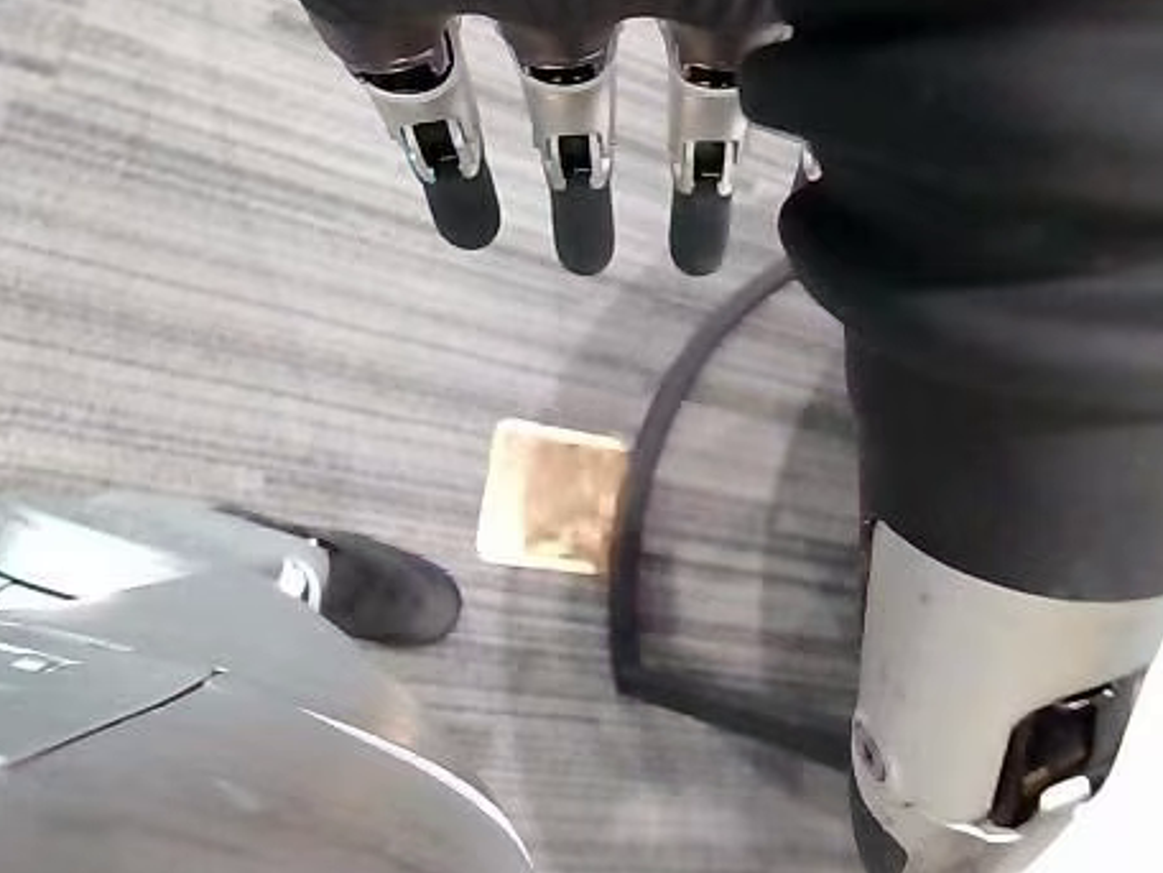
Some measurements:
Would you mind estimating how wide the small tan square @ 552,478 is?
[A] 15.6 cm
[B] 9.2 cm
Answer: [B] 9.2 cm
